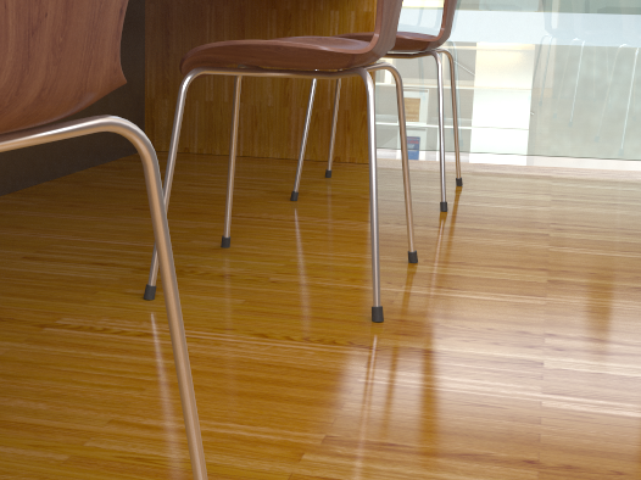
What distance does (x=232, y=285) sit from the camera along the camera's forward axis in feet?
5.84

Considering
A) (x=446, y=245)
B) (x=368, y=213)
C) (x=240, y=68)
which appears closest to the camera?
(x=240, y=68)

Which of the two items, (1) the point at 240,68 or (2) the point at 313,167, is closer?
(1) the point at 240,68

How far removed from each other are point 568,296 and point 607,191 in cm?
119

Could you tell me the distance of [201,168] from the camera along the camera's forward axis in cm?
308

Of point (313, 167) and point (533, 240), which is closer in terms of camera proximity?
point (533, 240)

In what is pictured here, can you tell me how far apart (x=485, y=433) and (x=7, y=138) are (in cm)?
67

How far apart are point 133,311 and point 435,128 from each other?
6.33 feet

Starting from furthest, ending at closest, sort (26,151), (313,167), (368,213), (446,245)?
1. (313,167)
2. (26,151)
3. (368,213)
4. (446,245)

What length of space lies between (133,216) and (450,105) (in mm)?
1342

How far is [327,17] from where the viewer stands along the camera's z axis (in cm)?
323

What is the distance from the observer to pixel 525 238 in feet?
7.41

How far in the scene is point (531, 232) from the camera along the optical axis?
233 cm

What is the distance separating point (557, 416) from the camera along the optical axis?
1.25m

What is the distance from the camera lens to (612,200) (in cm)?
278

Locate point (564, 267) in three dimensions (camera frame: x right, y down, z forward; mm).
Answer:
(448, 50, 2005)

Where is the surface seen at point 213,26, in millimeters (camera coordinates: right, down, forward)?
(-328, -657, 3307)

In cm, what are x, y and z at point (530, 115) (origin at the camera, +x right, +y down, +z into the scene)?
(64, -38, 333)

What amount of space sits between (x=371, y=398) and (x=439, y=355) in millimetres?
206

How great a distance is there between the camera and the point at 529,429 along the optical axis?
1206 millimetres

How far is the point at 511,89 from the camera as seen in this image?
3.32 m

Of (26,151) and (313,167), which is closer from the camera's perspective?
(26,151)

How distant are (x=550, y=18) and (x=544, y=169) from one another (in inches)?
17.8
